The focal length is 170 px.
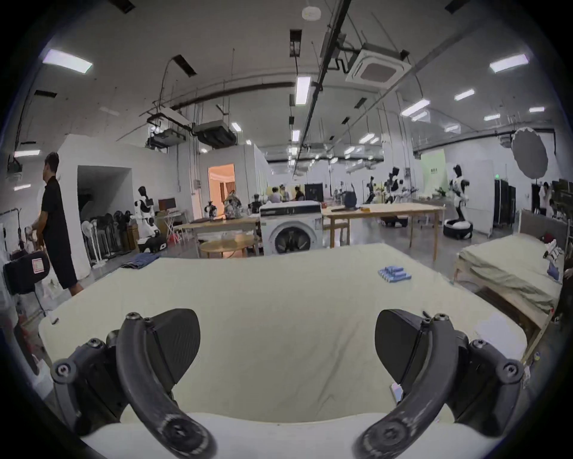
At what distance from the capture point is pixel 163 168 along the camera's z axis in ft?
15.912

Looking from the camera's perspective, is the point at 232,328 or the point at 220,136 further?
the point at 220,136

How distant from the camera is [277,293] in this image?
0.672 meters

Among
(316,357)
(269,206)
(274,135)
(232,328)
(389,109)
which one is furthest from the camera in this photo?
(274,135)

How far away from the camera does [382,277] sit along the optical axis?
0.683m

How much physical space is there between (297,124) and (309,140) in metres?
1.259

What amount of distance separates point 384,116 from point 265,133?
20.694ft

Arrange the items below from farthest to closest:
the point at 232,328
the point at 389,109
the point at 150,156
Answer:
the point at 389,109 → the point at 150,156 → the point at 232,328

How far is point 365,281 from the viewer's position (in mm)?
677

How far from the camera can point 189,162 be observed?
17.825 feet

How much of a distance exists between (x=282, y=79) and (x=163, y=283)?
21.597ft

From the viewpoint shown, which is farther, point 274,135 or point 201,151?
point 274,135

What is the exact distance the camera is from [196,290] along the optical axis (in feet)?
2.280

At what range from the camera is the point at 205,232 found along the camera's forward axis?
1707 millimetres

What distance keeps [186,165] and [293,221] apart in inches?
233.10

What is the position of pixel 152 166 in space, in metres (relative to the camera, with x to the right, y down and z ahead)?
(-4.530, -2.130, 4.284)

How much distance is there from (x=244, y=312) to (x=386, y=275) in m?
0.633

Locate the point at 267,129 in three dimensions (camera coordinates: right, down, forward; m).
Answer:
(-1.078, -5.692, 8.569)

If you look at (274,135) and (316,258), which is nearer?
(316,258)

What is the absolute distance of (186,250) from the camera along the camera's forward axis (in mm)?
3358

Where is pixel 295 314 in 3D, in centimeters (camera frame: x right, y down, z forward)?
(3.0, 28.8, 53.2)

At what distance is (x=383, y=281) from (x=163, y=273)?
3.972 feet

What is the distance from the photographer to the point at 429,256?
1.966 meters
